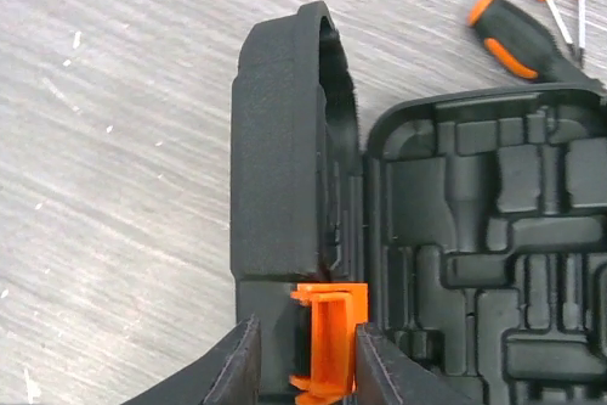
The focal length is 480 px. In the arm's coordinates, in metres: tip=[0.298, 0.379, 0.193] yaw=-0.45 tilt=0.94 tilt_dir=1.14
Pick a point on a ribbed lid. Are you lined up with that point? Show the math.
Ribbed lid: at (284, 147)
Going straight down, the gripper lands at: (305, 331)
Gap right in the image: about -0.008 m
Gap up in the image: about 0.060 m
Image right, in the arm's axes = (cos(yaw), sin(yaw)) = (cos(-0.45), sin(-0.45)) = (0.900, -0.435)
Image up, in the arm's axes = (-sin(yaw), cos(yaw)) = (0.435, 0.900)
Move = gap right * image right + gap up * image up = -0.008 * (0.900, -0.435) + 0.060 * (0.435, 0.900) = (0.019, 0.057) m
Goal = tip + move = (0.298, 0.379) + (0.019, 0.057) = (0.317, 0.436) m
Distance to move = sqrt(0.019^2 + 0.057^2) = 0.060 m
Lined up (within 0.02 m)? 0.060 >= 0.02, so no
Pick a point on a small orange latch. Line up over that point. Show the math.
Small orange latch: at (329, 311)
Going straight down, the gripper lands at: (305, 331)
Gap right in the image: about 0.007 m
Gap up in the image: about 0.007 m
Image right, in the arm's axes = (cos(yaw), sin(yaw)) = (cos(-0.45), sin(-0.45)) = (0.900, -0.435)
Image up, in the arm's axes = (-sin(yaw), cos(yaw)) = (0.435, 0.900)
Move = gap right * image right + gap up * image up = 0.007 * (0.900, -0.435) + 0.007 * (0.435, 0.900) = (0.009, 0.003) m
Goal = tip + move = (0.298, 0.379) + (0.009, 0.003) = (0.307, 0.382) m
Distance to move = sqrt(0.009^2 + 0.003^2) = 0.009 m
Lined up before the move (within 0.02 m)? 0.009 < 0.02, so yes
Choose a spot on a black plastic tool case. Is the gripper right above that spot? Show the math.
Black plastic tool case: at (501, 257)
Going straight down, the gripper lands at: (305, 331)
Gap right in the image: about 0.107 m
Gap up in the image: about 0.036 m
Image right, in the arm's axes = (cos(yaw), sin(yaw)) = (cos(-0.45), sin(-0.45)) = (0.900, -0.435)
Image up, in the arm's axes = (-sin(yaw), cos(yaw)) = (0.435, 0.900)
Move = gap right * image right + gap up * image up = 0.107 * (0.900, -0.435) + 0.036 * (0.435, 0.900) = (0.112, -0.014) m
Goal = tip + move = (0.298, 0.379) + (0.112, -0.014) = (0.410, 0.365) m
Distance to move = sqrt(0.112^2 + (-0.014)^2) = 0.113 m
Lined up (within 0.02 m)? 0.113 >= 0.02, so no
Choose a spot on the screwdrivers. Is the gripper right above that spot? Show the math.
Screwdrivers: at (501, 44)
Going straight down, the gripper lands at: (305, 331)
Gap right in the image: about 0.117 m
Gap up in the image: about 0.173 m
Image right, in the arm's axes = (cos(yaw), sin(yaw)) = (cos(-0.45), sin(-0.45)) = (0.900, -0.435)
Image up, in the arm's axes = (-sin(yaw), cos(yaw)) = (0.435, 0.900)
Move = gap right * image right + gap up * image up = 0.117 * (0.900, -0.435) + 0.173 * (0.435, 0.900) = (0.181, 0.105) m
Goal = tip + move = (0.298, 0.379) + (0.181, 0.105) = (0.479, 0.484) m
Distance to move = sqrt(0.181^2 + 0.105^2) = 0.209 m
Lined up (within 0.02 m)? 0.209 >= 0.02, so no
